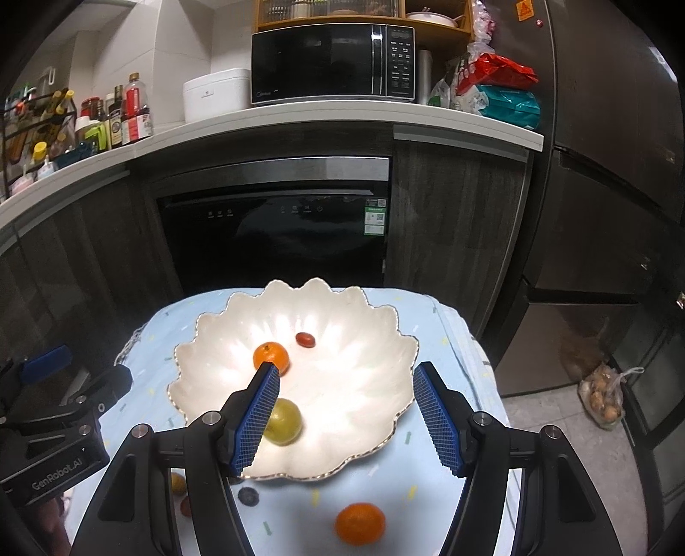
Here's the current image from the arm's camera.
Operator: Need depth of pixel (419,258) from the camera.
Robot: about 602 millimetres
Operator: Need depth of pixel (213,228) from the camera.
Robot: about 574 millimetres
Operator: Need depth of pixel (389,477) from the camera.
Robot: about 216 millimetres
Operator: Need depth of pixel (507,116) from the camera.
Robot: about 378 millimetres
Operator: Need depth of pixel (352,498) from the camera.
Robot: about 199 millimetres
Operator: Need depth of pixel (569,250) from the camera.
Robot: about 435 millimetres
